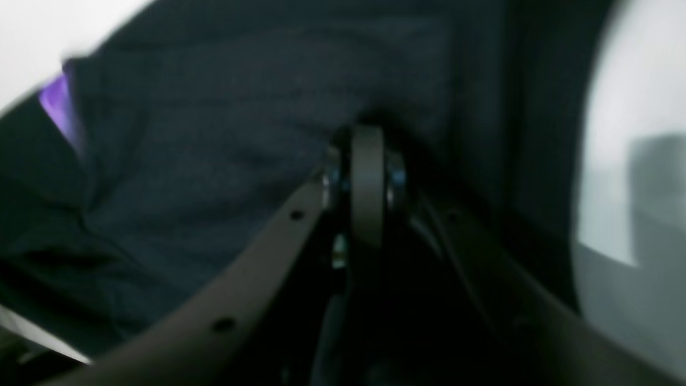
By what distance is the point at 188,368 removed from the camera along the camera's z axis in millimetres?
51

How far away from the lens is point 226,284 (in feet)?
0.219

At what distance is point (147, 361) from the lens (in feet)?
0.171

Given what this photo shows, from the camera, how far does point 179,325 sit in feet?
0.192

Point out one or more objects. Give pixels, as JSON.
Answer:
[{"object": "T-shirt", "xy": [241, 110]}]
